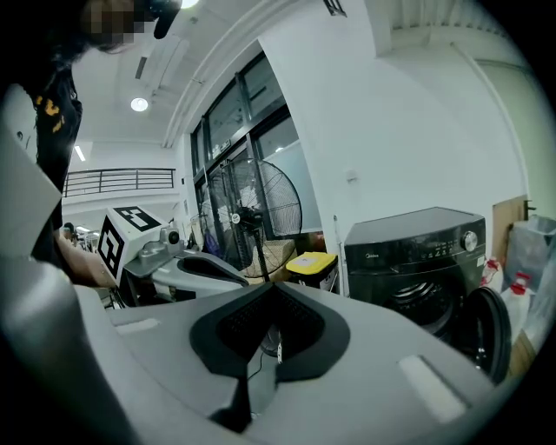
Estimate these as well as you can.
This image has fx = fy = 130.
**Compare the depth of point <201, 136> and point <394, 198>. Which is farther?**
point <201, 136>

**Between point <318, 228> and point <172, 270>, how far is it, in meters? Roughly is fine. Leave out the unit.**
1.7

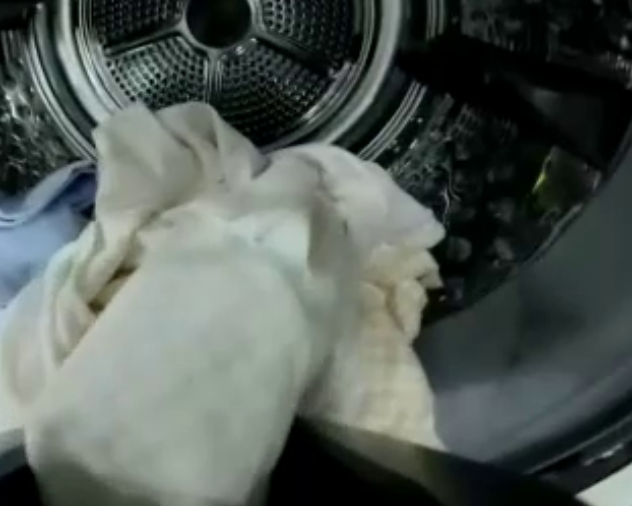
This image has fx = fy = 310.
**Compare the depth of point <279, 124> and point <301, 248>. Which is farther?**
point <279, 124>

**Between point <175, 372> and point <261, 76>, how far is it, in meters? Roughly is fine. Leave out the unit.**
0.4

